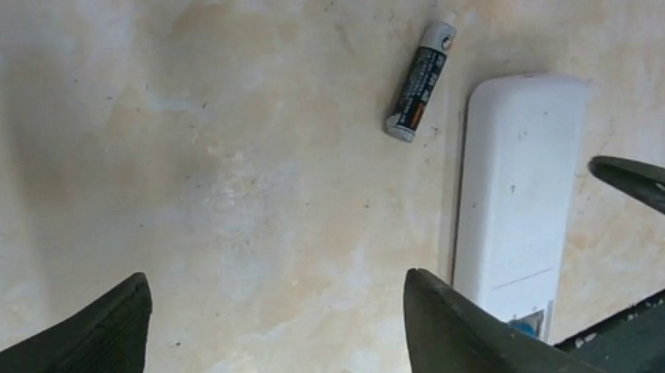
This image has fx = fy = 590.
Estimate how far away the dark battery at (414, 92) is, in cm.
20.1
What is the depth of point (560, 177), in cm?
24.0
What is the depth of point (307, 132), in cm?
19.5
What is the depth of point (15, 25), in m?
0.14
